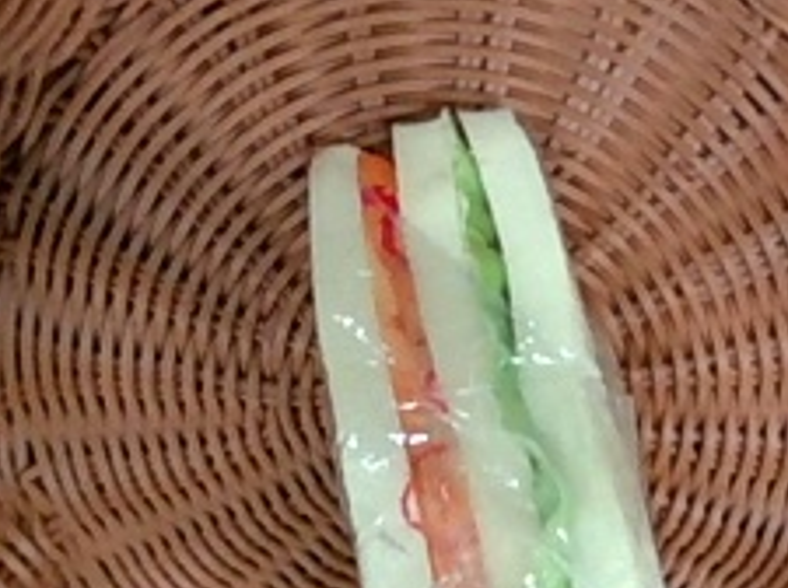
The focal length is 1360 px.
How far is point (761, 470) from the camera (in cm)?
31.7
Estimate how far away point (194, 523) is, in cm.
32.7
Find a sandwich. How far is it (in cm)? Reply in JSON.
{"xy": [509, 568], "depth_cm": 23.9}
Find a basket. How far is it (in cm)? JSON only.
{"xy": [12, 358], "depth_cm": 31.3}
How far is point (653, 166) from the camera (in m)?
0.298
